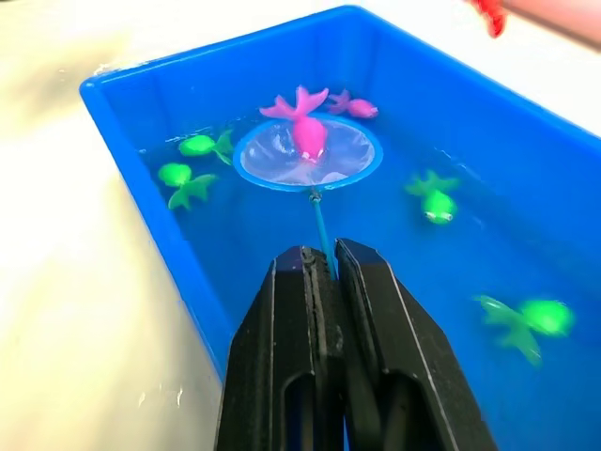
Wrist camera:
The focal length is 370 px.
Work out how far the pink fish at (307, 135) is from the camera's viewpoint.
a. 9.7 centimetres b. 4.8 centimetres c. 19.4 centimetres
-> c.
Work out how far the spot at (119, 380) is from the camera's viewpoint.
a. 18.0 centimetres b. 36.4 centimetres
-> a.
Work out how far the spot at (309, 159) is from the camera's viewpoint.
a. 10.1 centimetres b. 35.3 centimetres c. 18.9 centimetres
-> c.
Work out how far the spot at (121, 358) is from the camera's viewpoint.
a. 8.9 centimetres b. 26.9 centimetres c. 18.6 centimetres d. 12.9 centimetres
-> c.
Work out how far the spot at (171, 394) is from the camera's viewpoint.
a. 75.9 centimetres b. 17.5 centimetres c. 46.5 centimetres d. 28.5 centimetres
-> b.
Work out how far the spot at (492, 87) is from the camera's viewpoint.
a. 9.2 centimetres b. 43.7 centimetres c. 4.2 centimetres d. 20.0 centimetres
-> d.
